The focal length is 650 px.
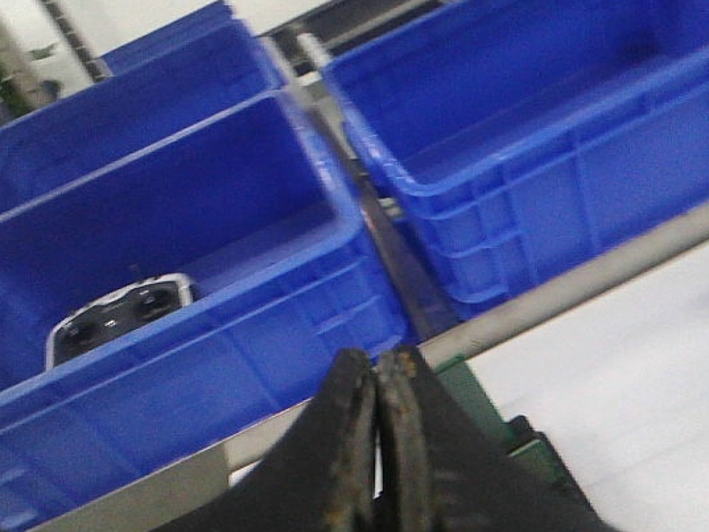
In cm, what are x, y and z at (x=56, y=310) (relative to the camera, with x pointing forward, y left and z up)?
(81.7, 36.7, -5.5)

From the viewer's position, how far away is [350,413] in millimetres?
96

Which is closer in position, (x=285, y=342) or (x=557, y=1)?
(x=285, y=342)

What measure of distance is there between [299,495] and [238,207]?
751mm

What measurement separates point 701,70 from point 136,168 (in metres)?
0.579

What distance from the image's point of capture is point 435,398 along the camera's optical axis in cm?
9.8

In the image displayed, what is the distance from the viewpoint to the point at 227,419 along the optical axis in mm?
587

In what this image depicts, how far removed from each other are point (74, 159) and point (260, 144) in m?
0.419

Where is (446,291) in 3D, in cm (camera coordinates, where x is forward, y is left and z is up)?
(61.1, -8.7, -2.4)

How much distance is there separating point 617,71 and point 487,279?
1.333 ft

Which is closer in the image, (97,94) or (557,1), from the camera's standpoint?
(557,1)

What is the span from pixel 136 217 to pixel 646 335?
569mm

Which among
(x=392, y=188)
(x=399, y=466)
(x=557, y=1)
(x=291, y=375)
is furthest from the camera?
(x=557, y=1)

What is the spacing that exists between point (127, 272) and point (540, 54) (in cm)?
58.4

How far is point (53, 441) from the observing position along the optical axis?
1.780 feet

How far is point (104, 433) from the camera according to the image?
55.4 cm

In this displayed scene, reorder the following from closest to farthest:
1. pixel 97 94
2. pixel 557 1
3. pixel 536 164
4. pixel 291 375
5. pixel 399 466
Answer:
1. pixel 399 466
2. pixel 536 164
3. pixel 291 375
4. pixel 557 1
5. pixel 97 94

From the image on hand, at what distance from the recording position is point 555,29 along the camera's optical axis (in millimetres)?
789

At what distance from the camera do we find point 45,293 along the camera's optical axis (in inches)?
31.58

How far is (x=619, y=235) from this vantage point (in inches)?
23.44

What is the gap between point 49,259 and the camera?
2.565ft

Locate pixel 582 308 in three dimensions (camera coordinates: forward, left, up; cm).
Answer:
(60.0, -21.2, -3.9)

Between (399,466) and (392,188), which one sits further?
(392,188)
